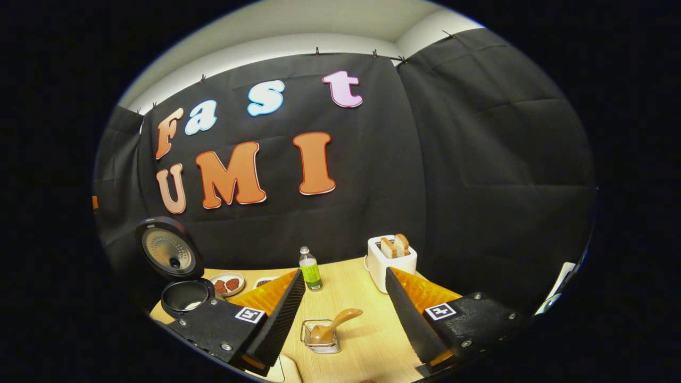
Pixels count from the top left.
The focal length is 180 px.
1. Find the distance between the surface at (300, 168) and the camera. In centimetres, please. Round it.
The depth is 73 centimetres.
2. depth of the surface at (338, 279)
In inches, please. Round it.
I'd estimate 24 inches.
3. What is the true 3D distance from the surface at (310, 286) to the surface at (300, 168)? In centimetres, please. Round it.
roughly 56 centimetres
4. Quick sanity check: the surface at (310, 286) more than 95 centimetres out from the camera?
no
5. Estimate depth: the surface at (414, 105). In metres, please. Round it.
Close to 0.78 metres.
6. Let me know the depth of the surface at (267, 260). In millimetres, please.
The camera is 752 millimetres from the surface at (267, 260).
